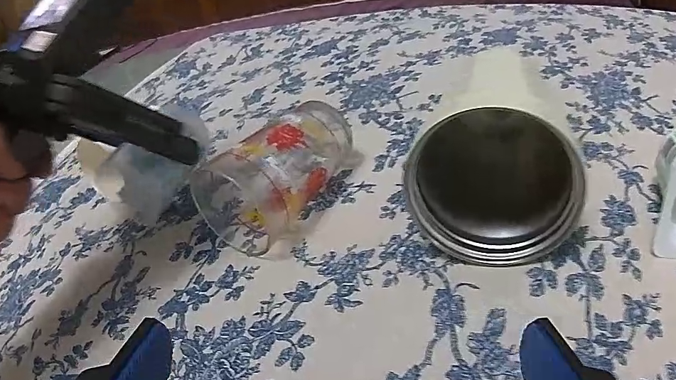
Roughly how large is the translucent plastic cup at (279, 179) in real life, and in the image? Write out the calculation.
True size ≈ 11.8 cm
Endpoints: (209, 224), (350, 134)
Size in pixels = sqrt((350 - 209)^2 + (224 - 134)^2) = 167 px
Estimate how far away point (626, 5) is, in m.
0.80
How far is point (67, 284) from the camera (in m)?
0.29
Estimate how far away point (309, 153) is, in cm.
27.4
